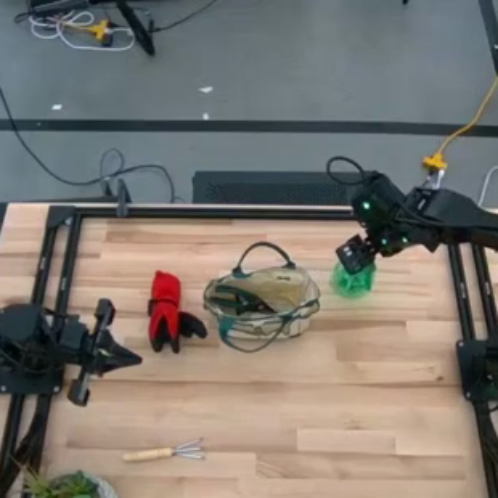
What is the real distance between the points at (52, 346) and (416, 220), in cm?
61.6
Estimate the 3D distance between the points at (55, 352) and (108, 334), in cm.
8.8
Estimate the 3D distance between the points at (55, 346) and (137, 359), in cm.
13.5
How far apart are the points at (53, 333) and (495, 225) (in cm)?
70.9
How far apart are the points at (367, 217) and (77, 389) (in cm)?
56.3
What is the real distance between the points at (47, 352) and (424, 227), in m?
0.635
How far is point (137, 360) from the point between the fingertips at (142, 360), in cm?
0.9
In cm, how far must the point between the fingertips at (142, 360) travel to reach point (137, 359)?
1.0
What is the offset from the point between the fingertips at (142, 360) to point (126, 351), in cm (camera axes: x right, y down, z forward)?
-2.6, -1.7, -0.4
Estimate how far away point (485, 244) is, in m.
0.736
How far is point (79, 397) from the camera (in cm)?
81.4
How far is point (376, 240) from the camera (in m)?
0.903
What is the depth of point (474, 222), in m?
0.728
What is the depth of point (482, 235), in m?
0.724
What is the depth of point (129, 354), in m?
0.865
